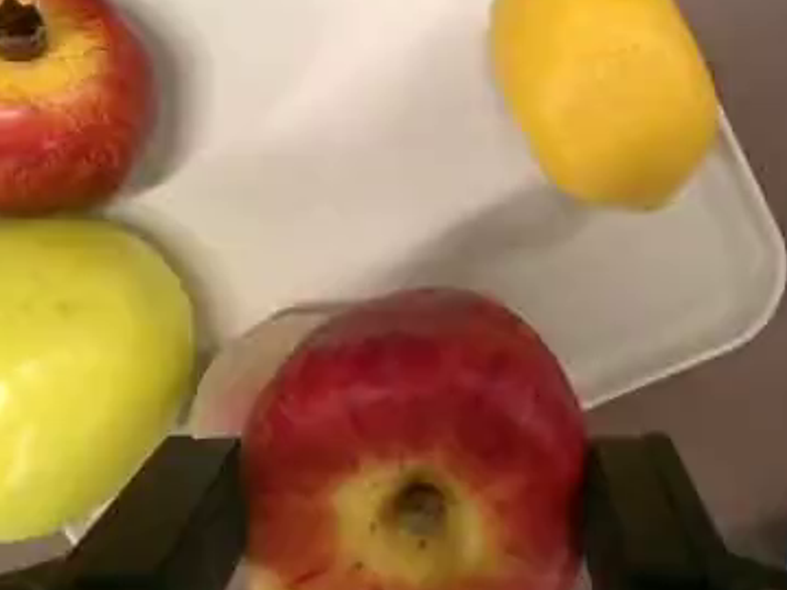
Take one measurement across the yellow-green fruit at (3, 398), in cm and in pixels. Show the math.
Actual size ≈ 10.1 cm
Endpoints: (3, 218), (3, 542)
Size in pixels = 542 - 218 = 324 px
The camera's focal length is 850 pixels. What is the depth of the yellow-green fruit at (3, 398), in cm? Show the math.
Distance from the camera = focal length × actual size / size in pixels = 850 × 10.1 / 324 = 26.5 cm
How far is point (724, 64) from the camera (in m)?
0.288
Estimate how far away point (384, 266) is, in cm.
31.5
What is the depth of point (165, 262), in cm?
30.9
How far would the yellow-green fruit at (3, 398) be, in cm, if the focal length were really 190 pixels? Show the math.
Distance from the camera = focal length × actual size / size in pixels = 190 × 10.1 / 324 = 5.9 cm
